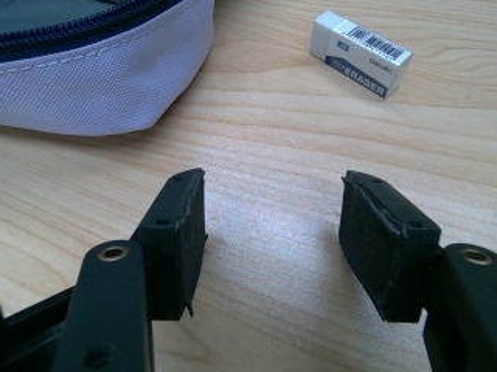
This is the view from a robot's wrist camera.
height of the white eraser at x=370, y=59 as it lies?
1.8 cm.
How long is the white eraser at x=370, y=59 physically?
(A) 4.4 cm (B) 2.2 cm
A
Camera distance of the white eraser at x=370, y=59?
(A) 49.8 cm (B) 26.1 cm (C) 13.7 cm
C
